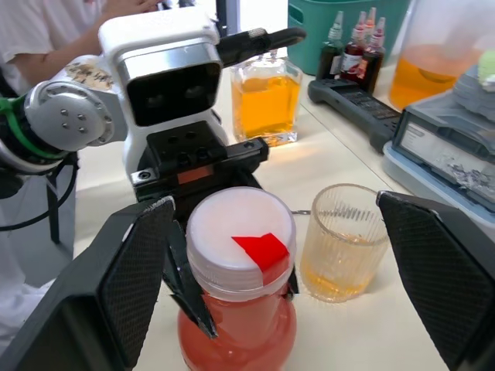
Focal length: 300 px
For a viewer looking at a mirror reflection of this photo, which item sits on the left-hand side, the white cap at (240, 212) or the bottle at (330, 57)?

The bottle

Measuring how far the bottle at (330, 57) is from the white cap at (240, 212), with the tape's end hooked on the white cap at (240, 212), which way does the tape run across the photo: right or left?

Right

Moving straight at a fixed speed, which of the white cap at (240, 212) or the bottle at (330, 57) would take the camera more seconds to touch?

The bottle

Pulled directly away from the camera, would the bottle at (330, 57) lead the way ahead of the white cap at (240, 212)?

Yes

